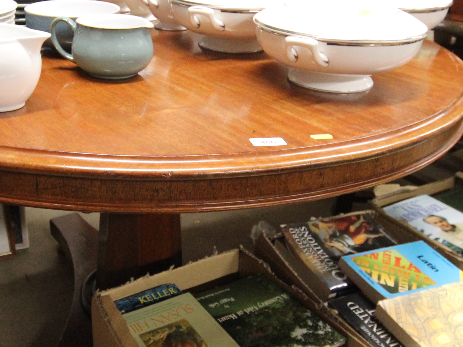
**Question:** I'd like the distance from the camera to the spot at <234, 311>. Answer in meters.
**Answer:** about 1.211 m

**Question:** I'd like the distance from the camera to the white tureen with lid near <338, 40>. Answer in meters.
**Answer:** about 0.879 m

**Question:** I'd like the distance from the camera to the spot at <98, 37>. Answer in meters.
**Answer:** about 0.971 m

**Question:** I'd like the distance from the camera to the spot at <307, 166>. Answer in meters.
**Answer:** about 0.776 m

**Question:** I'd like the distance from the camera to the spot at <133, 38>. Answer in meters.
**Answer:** about 0.969 m

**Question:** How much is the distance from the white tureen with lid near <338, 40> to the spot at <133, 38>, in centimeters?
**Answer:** about 28.0 cm

